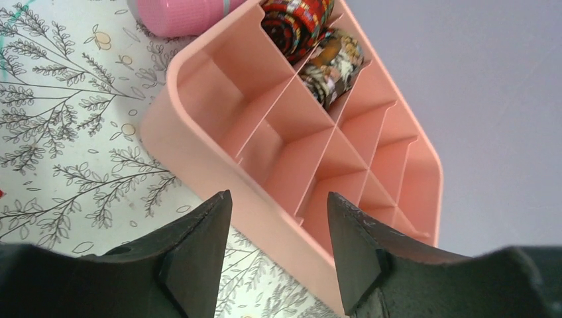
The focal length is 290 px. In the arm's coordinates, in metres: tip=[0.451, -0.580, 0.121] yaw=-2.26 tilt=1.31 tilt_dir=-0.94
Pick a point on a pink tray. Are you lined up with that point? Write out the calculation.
Pink tray: pixel (217, 147)
Going straight down, the gripper lands at: (256, 202)
Error right in the picture ≈ -0.028 m
Error up in the picture ≈ 0.025 m
Picture right, in the arm's axes = (cos(yaw), sin(yaw)) = (cos(-2.26), sin(-2.26)) = (-0.636, -0.772)
Picture up, in the arm's axes = (-sin(yaw), cos(yaw)) = (0.772, -0.636)
Move = error right · picture right + error up · picture up = -0.028 · (-0.636, -0.772) + 0.025 · (0.772, -0.636) = (0.037, 0.006) m
Goal = tip + move = (0.451, -0.580) + (0.037, 0.006) = (0.488, -0.574) m
Length of the move = √(0.037² + 0.006²) = 0.037 m
Lined up (within 0.02 m)? 0.037 ≥ 0.02, so no
